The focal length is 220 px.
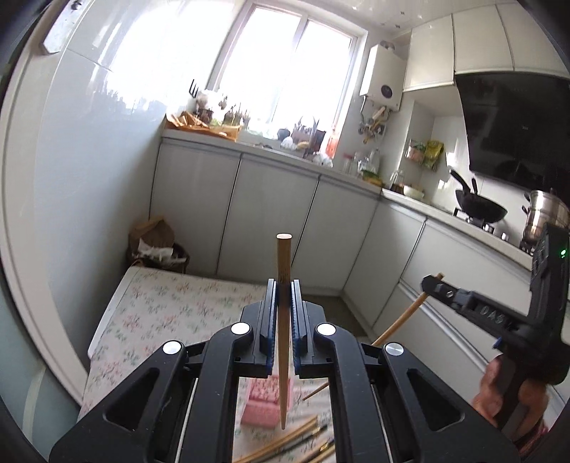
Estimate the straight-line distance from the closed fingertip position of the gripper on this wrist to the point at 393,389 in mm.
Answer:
86

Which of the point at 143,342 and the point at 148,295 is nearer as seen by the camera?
the point at 143,342

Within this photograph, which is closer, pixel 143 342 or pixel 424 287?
pixel 424 287

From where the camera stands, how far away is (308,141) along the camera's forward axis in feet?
4.74

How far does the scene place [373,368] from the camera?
6.9 cm

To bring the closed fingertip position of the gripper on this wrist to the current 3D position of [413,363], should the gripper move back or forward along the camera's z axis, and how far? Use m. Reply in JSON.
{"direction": "back", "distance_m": 0.068}

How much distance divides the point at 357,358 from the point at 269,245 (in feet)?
3.54

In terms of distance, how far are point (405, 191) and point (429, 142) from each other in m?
0.63

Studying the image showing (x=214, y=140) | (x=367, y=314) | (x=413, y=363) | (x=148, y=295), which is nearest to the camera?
(x=413, y=363)

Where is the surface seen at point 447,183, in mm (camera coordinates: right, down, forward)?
(1157, -357, 1230)

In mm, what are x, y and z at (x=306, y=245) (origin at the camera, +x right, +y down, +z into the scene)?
(115, 63, 1194)

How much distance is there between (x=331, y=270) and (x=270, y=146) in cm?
92.4

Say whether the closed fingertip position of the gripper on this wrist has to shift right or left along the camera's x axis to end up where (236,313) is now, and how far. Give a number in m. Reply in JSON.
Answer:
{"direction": "left", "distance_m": 0.139}

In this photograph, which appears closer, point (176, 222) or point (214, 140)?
point (214, 140)

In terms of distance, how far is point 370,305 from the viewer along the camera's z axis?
3.602 feet

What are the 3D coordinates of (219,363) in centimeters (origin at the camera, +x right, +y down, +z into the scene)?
(-2.2, 4.4, 6.3)

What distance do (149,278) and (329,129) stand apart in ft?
5.34

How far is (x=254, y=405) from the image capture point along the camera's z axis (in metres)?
0.27

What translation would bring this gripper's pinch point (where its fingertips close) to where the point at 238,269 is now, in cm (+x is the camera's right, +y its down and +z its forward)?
(-25.0, 15.5, 101.7)

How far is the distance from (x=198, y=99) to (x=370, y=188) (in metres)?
1.25

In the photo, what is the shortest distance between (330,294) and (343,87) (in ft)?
5.36

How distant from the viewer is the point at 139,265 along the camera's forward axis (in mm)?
659

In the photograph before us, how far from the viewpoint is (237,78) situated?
134.1 centimetres

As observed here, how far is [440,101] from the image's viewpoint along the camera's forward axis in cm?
103.7

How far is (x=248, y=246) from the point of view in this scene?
111.4cm

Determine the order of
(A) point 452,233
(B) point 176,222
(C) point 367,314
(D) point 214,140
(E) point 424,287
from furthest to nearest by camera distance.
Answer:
(C) point 367,314 > (B) point 176,222 > (D) point 214,140 > (A) point 452,233 > (E) point 424,287

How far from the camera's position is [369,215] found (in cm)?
121.6
